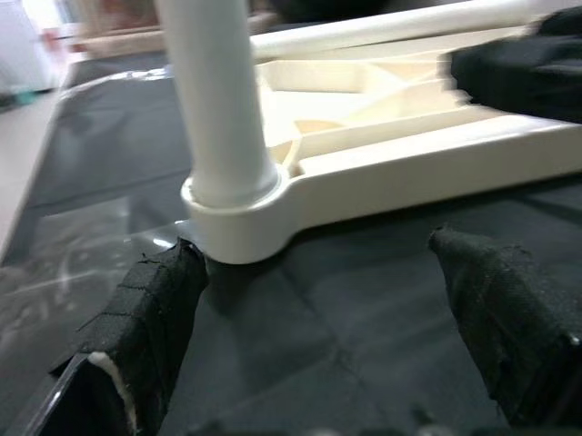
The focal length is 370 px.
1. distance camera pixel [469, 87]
153 millimeters
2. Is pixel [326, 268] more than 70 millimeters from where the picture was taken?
yes
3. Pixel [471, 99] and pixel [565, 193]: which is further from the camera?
pixel [565, 193]
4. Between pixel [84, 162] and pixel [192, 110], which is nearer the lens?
pixel [192, 110]
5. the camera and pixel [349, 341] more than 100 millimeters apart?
yes
